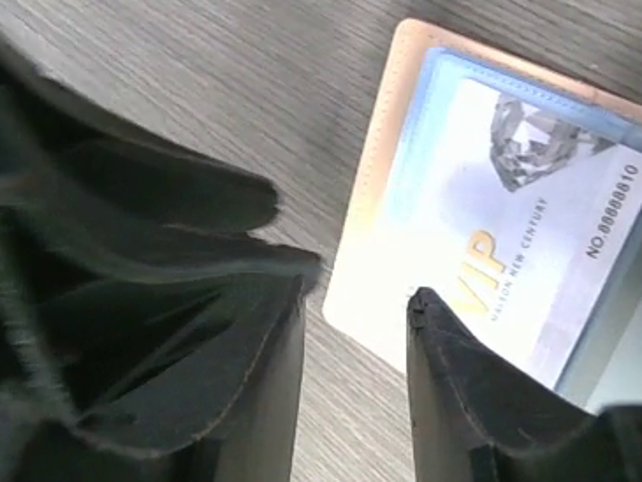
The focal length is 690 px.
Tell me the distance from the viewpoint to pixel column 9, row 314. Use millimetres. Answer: About 126mm.
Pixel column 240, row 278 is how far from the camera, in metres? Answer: About 0.177m.
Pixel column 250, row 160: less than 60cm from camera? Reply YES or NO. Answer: YES.
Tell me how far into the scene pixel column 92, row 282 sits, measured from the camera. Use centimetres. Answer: About 14.5cm.
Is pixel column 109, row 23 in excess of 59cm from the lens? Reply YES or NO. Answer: NO.
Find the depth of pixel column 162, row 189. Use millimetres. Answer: About 179mm.
